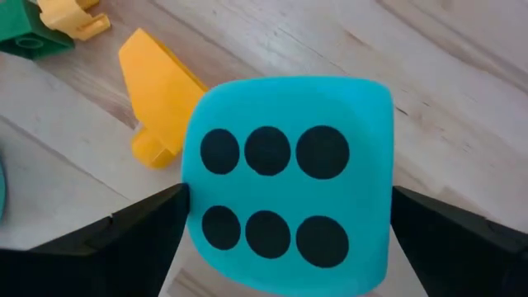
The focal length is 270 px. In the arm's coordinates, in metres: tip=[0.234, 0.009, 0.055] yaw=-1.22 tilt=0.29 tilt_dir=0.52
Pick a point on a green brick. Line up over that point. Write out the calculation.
Green brick: at (28, 37)
Going straight down, the gripper lands at: (289, 195)
Gap right in the picture: about -0.150 m
Gap up in the picture: about 0.079 m
Picture right, in the arm's axes = (cos(yaw), sin(yaw)) = (cos(-1.22), sin(-1.22)) = (0.344, -0.939)
Picture up, in the arm's axes = (-sin(yaw), cos(yaw)) = (0.939, 0.344)
Move = gap right * picture right + gap up * picture up = -0.150 * (0.344, -0.939) + 0.079 * (0.939, 0.344) = (0.023, 0.168) m
New position = tip + move = (0.234, 0.009) + (0.023, 0.168) = (0.257, 0.177) m
Distance to move = sqrt(0.023^2 + 0.168^2) = 0.170 m
Lined up already (within 0.02 m)? 0.170 >= 0.02, so no
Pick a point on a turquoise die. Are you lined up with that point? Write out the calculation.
Turquoise die: at (285, 185)
Going straight down, the gripper lands at: (289, 195)
Gap right in the picture: about -0.003 m
Gap up in the picture: about 0.007 m
Picture right, in the arm's axes = (cos(yaw), sin(yaw)) = (cos(-1.22), sin(-1.22)) = (0.344, -0.939)
Picture up, in the arm's axes = (-sin(yaw), cos(yaw)) = (0.939, 0.344)
Move = gap right * picture right + gap up * picture up = -0.003 * (0.344, -0.939) + 0.007 * (0.939, 0.344) = (0.006, 0.005) m
New position = tip + move = (0.234, 0.009) + (0.006, 0.005) = (0.240, 0.014) m
Distance to move = sqrt(0.006^2 + 0.005^2) = 0.008 m
Lined up (within 0.02 m)? 0.008 < 0.02, so yes
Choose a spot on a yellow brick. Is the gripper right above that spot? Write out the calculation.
Yellow brick: at (161, 91)
Going straight down, the gripper lands at: (289, 195)
Gap right in the picture: about -0.069 m
Gap up in the picture: about 0.048 m
Picture right, in the arm's axes = (cos(yaw), sin(yaw)) = (cos(-1.22), sin(-1.22)) = (0.344, -0.939)
Picture up, in the arm's axes = (-sin(yaw), cos(yaw)) = (0.939, 0.344)
Move = gap right * picture right + gap up * picture up = -0.069 * (0.344, -0.939) + 0.048 * (0.939, 0.344) = (0.021, 0.081) m
New position = tip + move = (0.234, 0.009) + (0.021, 0.081) = (0.255, 0.090) m
Distance to move = sqrt(0.021^2 + 0.081^2) = 0.084 m
Lined up (within 0.02 m)? 0.084 >= 0.02, so no
